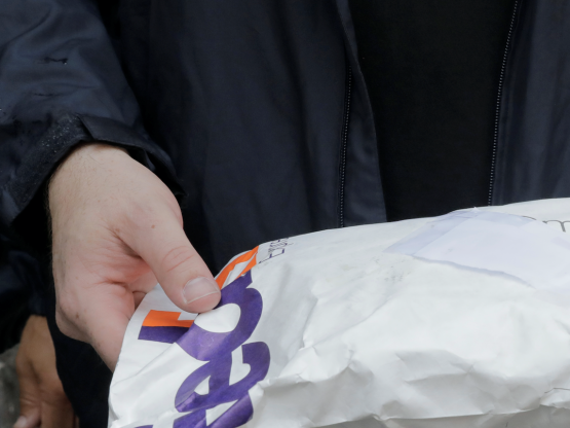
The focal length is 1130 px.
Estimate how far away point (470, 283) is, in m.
0.545
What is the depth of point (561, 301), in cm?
53.5
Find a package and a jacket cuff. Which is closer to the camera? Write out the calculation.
Package: at (425, 348), depth ≈ 51.9 cm
Jacket cuff: at (55, 151), depth ≈ 61.6 cm
Depths: 51.9 < 61.6
Answer: package
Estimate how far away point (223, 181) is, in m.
0.670
